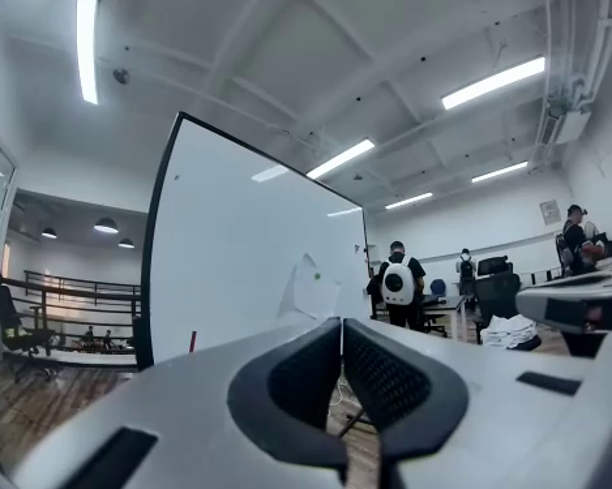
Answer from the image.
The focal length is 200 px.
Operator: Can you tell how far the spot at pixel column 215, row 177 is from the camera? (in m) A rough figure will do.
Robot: 0.61
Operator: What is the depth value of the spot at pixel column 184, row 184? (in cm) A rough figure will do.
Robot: 53
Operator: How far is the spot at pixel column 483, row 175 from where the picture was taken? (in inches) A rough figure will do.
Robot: 118
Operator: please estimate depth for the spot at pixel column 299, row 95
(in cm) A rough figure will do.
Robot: 259
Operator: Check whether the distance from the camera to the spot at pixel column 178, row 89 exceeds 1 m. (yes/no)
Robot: yes
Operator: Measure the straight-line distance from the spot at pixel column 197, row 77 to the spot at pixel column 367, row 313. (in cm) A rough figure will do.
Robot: 358
